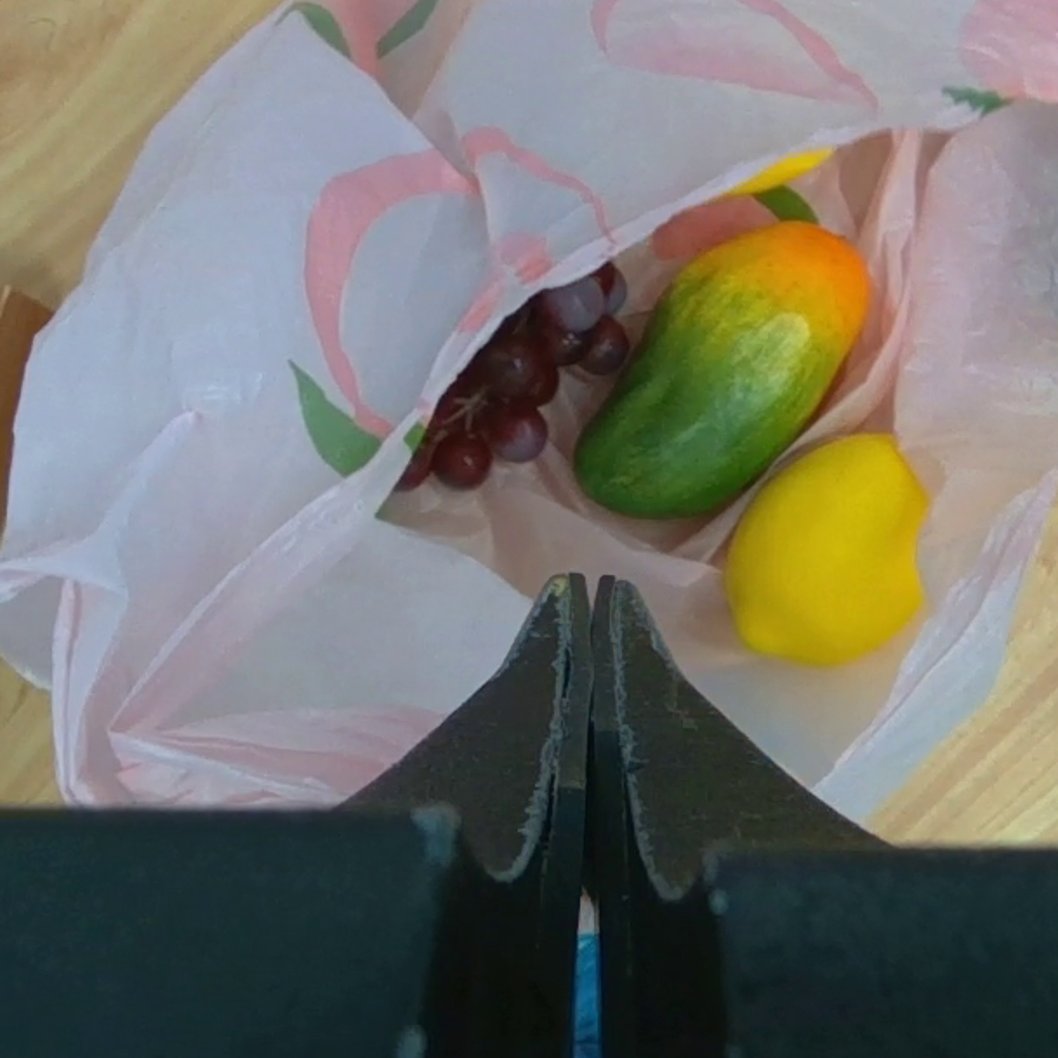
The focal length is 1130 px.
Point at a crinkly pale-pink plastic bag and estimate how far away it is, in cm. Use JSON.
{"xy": [1036, 59], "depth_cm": 29.5}
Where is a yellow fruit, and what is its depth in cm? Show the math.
Location: (819, 567)
Endpoints: (819, 664), (831, 442)
Span in the image = √((831 - 819)² + (664 - 442)²) = 222 px
Physical span ≈ 7.0 cm
Distance from the camera = focal length × physical span / span in the image = 1130 × 7.0 / 222 = 35.6 cm
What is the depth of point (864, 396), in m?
0.37
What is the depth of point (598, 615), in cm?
12.9
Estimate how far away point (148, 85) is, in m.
0.40
